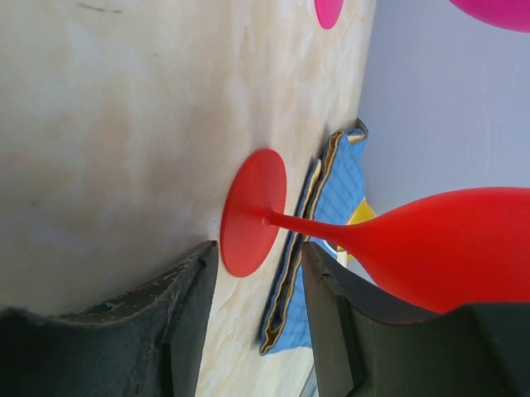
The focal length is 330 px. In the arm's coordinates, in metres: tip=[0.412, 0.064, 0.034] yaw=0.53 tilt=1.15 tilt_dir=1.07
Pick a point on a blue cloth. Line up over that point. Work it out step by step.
Blue cloth: at (337, 193)
Where the gripper would land: (220, 235)
Offset right in the image ≈ 0.165 m
Offset up in the image ≈ -0.031 m, after correcting for the viewing angle (in raw pixels, the point is above the landing spot)
Image right, in the arm's axes = (cos(yaw), sin(yaw)) = (cos(0.53), sin(0.53)) = (0.863, 0.506)
Image up, in the arm's axes = (-sin(yaw), cos(yaw)) = (-0.506, 0.863)
Move = offset right * image right + offset up * image up = 0.165 * (0.863, 0.506) + (-0.031) * (-0.506, 0.863) = (0.158, 0.057) m
New position = tip + move = (0.412, 0.064) + (0.158, 0.057) = (0.570, 0.121) m
Length of the move = sqrt(0.158^2 + 0.057^2) = 0.168 m
Lined up before the move (within 0.02 m)? 0.168 >= 0.02, so no
